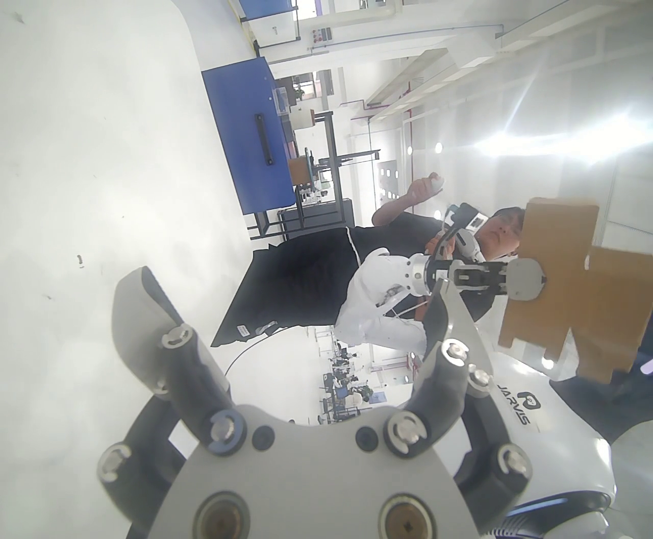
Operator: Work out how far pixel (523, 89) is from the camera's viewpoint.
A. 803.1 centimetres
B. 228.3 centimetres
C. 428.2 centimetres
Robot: C. 428.2 centimetres
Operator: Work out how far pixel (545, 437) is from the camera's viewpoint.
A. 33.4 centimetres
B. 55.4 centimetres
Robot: A. 33.4 centimetres
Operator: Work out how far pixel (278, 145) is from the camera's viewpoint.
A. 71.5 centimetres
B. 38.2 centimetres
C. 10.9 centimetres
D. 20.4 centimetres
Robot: A. 71.5 centimetres
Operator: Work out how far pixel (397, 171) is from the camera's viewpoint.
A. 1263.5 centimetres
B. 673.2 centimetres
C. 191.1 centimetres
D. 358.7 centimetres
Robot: B. 673.2 centimetres
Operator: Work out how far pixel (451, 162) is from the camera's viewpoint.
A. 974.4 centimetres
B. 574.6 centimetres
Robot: B. 574.6 centimetres
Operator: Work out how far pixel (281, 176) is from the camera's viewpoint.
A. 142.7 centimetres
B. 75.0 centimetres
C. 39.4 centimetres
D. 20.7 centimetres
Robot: B. 75.0 centimetres
